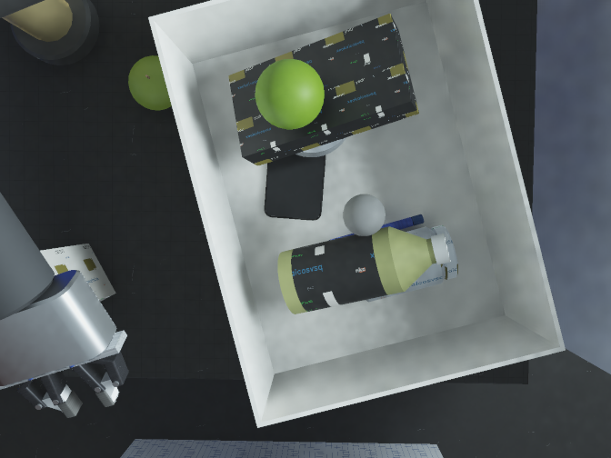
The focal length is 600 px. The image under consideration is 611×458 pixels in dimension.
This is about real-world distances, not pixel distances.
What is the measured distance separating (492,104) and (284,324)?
1.159 feet

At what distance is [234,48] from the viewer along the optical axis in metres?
0.709

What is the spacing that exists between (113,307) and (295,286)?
265 mm

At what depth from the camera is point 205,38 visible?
647 mm

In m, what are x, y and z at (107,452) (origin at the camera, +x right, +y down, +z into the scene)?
(-0.450, 0.509, 1.369)

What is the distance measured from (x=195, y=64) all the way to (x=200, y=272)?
25.3 cm

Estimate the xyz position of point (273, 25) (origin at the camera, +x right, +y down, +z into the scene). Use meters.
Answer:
(-0.036, -0.225, 0.663)

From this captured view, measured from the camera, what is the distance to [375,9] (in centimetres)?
69.9

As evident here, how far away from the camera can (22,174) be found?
740mm

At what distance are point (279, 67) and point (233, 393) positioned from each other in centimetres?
96.7

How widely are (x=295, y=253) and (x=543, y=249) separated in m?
0.625

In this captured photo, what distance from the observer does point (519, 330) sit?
649 millimetres

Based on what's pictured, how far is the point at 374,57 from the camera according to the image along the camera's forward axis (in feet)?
1.934

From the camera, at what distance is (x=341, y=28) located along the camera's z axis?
721 mm

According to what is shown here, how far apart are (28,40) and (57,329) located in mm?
444

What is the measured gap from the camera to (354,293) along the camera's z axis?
0.606 metres

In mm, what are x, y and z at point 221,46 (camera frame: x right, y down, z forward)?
(-97, -210, 690)

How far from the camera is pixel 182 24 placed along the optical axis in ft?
1.927
